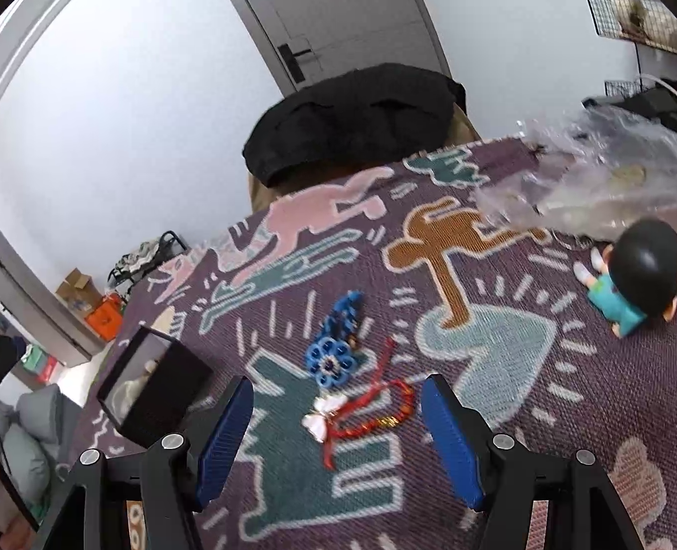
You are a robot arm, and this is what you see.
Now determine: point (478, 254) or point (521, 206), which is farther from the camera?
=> Point (478, 254).
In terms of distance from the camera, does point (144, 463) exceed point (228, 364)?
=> No.
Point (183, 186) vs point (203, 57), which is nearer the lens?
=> Point (203, 57).
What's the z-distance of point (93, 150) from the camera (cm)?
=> Around 136.0 cm.
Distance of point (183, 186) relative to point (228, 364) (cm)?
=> Around 170.7 cm.
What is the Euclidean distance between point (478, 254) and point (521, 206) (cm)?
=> Around 6.7 cm.
